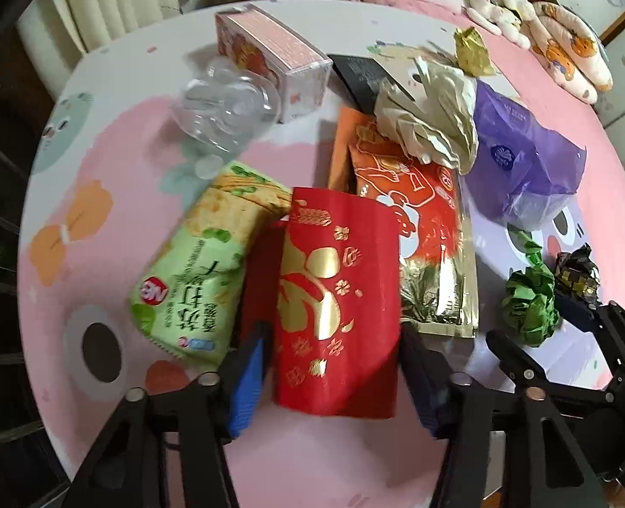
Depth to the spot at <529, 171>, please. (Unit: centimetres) Roughly 15.4 centimetres
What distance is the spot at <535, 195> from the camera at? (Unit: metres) Roughly 0.162 metres
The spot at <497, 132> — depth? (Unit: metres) Roughly 0.168 metres
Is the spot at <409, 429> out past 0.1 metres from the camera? Yes
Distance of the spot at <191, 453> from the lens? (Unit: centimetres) Roughly 4.6 centimetres
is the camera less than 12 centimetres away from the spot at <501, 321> No
